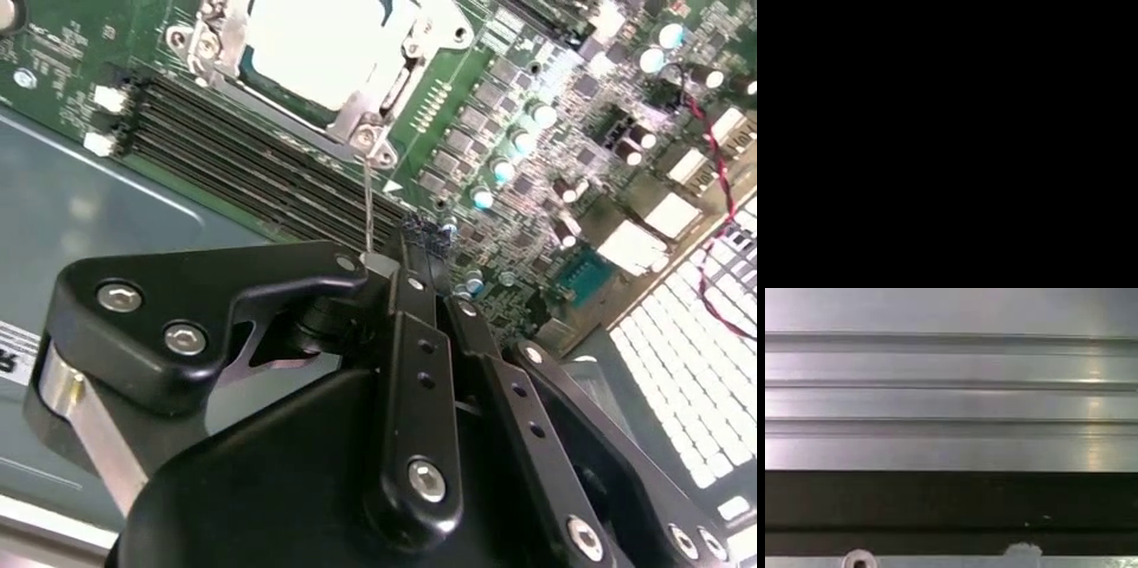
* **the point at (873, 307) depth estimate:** 25.9 cm
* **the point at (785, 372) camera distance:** 25.2 cm
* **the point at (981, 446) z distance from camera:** 25.8 cm
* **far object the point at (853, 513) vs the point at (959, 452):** The point at (959, 452)
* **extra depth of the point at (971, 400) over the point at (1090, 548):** 18.5 cm
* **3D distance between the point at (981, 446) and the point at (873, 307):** 8.3 cm
